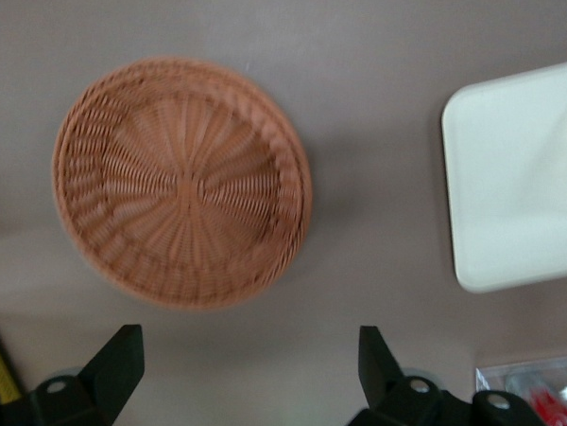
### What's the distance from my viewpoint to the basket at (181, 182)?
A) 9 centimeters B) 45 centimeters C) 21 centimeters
B)

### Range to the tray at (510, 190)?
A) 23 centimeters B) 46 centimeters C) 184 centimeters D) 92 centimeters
B)

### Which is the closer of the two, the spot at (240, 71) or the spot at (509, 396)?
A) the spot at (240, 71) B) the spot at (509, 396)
B)

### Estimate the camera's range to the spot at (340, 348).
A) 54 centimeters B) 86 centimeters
A)

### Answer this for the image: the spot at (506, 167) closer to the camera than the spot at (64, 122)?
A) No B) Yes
A)

